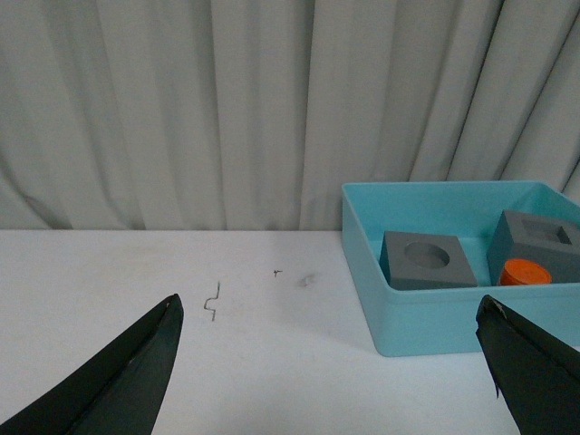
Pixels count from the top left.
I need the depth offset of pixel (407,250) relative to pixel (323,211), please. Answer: -6.3 inches
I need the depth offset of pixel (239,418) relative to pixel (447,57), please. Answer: -4.3 inches
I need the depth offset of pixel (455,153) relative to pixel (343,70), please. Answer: 3.5 inches
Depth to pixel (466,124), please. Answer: 20.1 inches
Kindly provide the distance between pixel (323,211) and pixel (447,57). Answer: 10.8 inches
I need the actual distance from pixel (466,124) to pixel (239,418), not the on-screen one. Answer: 18.6 inches
